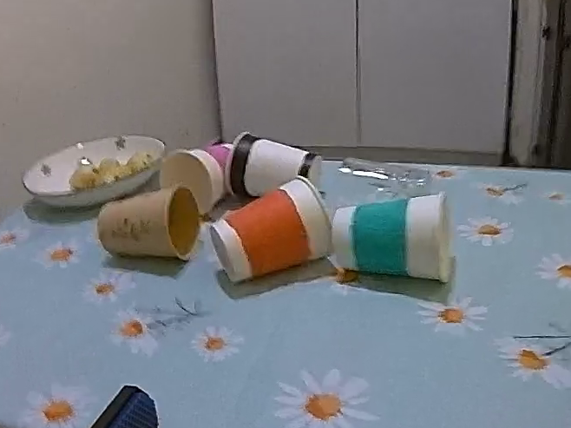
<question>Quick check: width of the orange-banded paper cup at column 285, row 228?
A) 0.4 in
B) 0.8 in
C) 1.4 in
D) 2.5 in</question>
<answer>D) 2.5 in</answer>
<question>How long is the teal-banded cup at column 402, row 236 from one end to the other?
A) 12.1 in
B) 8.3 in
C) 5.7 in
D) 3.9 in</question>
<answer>D) 3.9 in</answer>
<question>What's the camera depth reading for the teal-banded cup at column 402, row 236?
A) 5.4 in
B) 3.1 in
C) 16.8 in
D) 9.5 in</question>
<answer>C) 16.8 in</answer>
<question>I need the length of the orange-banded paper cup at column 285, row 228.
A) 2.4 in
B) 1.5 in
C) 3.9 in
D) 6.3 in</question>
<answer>C) 3.9 in</answer>
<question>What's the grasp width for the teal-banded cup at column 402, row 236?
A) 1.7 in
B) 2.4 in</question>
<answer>B) 2.4 in</answer>
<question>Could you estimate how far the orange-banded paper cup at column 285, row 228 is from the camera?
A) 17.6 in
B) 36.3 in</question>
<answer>A) 17.6 in</answer>
